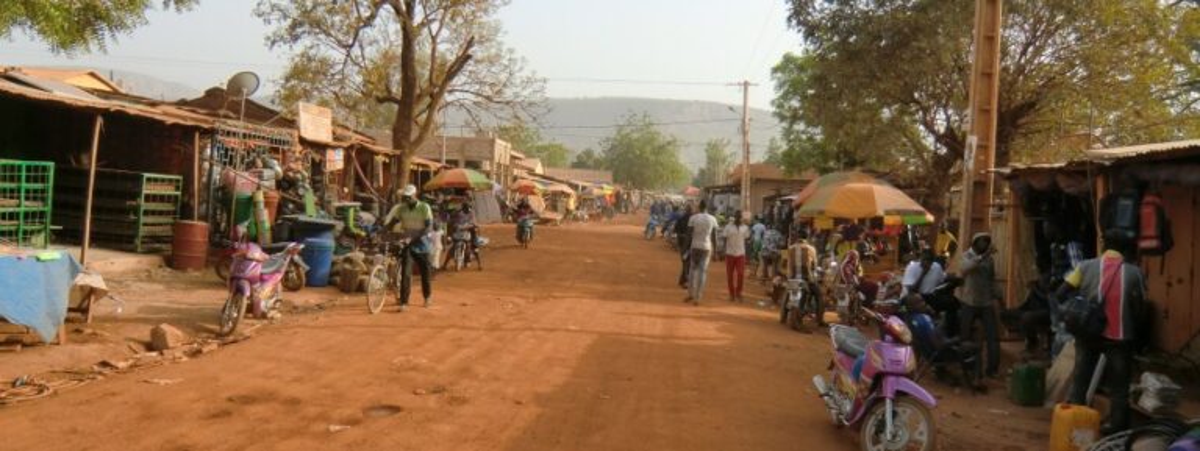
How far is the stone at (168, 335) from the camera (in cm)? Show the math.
Opposite edges: (149, 337), (187, 337)
Actual size ≈ 36.6 cm
Size in pixels = 187 - 149 = 38 px
Focal length ≈ 890 px
Distance from the camera = focal length * actual size / size in pixels = 890 * 36.6 / 38 = 857.2 cm
